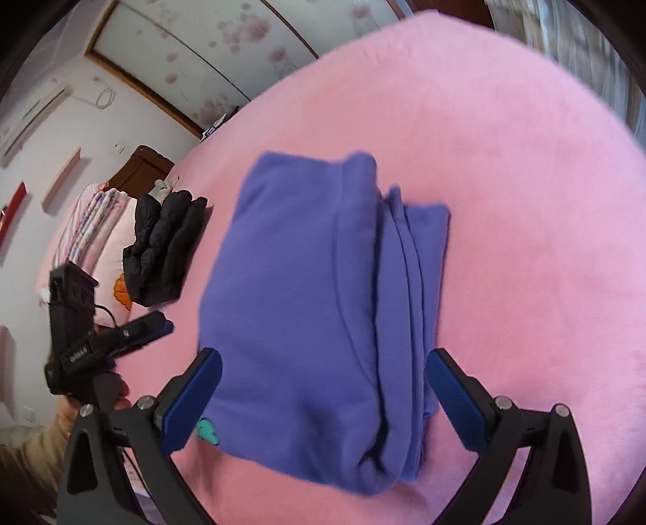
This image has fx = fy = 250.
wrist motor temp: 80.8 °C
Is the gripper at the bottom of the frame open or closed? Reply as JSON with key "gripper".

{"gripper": "open"}

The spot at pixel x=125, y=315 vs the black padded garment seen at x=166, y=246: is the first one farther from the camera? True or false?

True

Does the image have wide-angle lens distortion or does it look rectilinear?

wide-angle, fisheye-like distortion

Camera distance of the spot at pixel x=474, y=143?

8.5 in

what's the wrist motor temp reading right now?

The wrist motor temperature reads 80.8 °C.

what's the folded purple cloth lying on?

a pink plush surface

